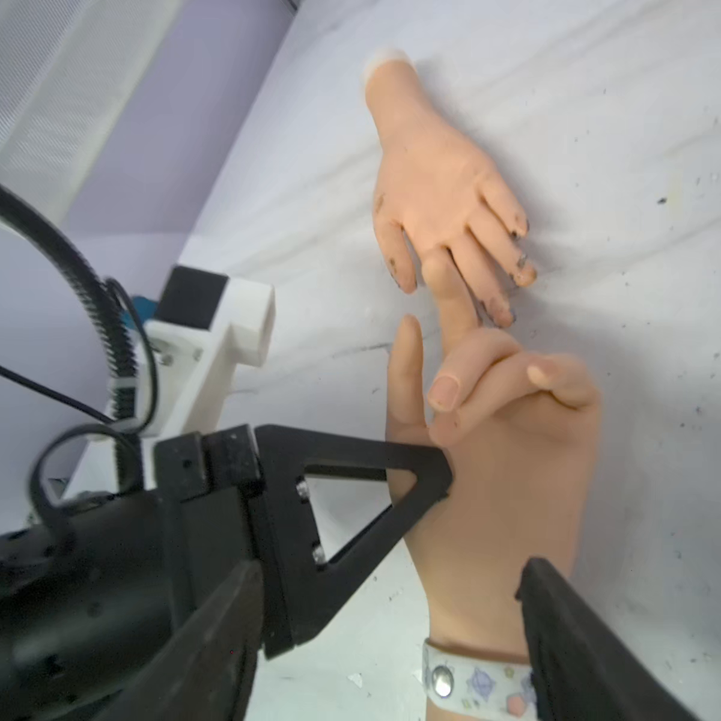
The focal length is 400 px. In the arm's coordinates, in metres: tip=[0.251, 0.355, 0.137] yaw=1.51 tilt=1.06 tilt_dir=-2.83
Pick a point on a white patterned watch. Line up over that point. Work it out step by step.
White patterned watch: pixel (484, 689)
Going straight down, the gripper lands at: (497, 582)
Offset right in the image ≈ -0.011 m
Offset up in the image ≈ -0.032 m
Image right, in the arm's axes = (cos(yaw), sin(yaw)) = (cos(1.51), sin(1.51)) = (0.061, 0.998)
Image up, in the arm's axes = (-sin(yaw), cos(yaw)) = (-0.998, 0.061)
Move = offset right · image right + offset up · image up = -0.011 · (0.061, 0.998) + (-0.032) · (-0.998, 0.061) = (0.031, -0.013) m
Goal = tip + move = (0.251, 0.355) + (0.031, -0.013) = (0.282, 0.342) m
Distance to move = √(0.031² + (-0.013)²) = 0.034 m
Lined up to begin with (within 0.02 m)? 0.034 ≥ 0.02, so no
